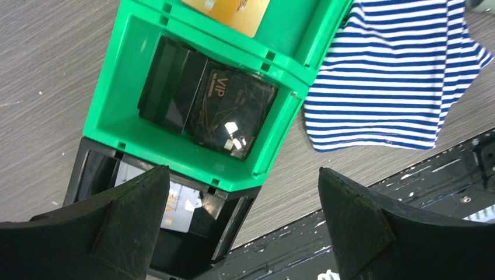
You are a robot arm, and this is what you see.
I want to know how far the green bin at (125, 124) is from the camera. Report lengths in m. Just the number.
0.248
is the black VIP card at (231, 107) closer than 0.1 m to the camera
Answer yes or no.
No.
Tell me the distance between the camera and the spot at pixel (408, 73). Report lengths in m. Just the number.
0.275
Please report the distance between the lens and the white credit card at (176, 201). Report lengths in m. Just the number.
0.310
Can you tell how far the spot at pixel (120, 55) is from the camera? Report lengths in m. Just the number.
0.204
